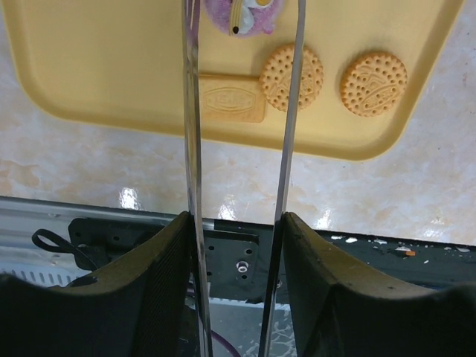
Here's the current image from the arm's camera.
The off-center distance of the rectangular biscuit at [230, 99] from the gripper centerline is 5 millimeters to the left.
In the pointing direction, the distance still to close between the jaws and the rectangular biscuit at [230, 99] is 128 millimeters.
